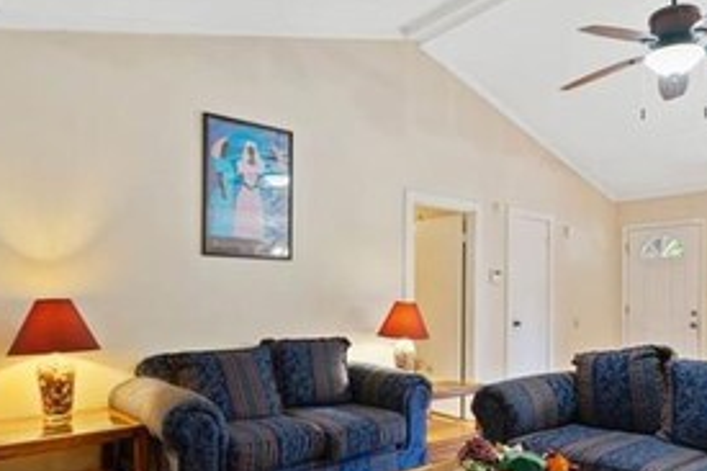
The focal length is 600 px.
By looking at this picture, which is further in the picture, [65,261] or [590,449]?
[65,261]

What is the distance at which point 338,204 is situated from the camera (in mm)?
4522

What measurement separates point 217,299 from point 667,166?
432 cm

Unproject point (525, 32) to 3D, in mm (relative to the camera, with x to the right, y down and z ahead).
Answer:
(1283, -1427, 4311)

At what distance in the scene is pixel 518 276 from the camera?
18.3 feet

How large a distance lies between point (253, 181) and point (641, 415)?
9.08ft

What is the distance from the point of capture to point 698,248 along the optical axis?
220 inches

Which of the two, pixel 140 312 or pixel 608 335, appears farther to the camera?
pixel 608 335

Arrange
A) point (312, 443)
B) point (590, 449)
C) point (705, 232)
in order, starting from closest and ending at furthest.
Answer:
point (590, 449) < point (312, 443) < point (705, 232)

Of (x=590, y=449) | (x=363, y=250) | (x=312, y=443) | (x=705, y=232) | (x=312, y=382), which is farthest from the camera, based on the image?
(x=705, y=232)

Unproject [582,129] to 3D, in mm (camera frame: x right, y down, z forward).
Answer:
(2165, -953, 5392)

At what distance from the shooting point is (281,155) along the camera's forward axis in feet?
14.0

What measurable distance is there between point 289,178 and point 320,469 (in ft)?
6.44

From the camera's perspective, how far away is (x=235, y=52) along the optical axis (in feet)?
13.6

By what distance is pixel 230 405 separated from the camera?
3431 millimetres

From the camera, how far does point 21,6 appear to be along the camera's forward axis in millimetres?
3249

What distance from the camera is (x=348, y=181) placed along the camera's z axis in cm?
459

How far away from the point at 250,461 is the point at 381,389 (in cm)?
101

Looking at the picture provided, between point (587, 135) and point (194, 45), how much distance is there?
344 centimetres

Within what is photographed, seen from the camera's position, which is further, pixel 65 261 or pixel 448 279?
pixel 448 279

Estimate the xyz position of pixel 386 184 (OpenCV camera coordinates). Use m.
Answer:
(0.33, -0.37, 4.78)

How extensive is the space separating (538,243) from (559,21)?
7.66 feet

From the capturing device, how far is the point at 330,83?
14.9 ft
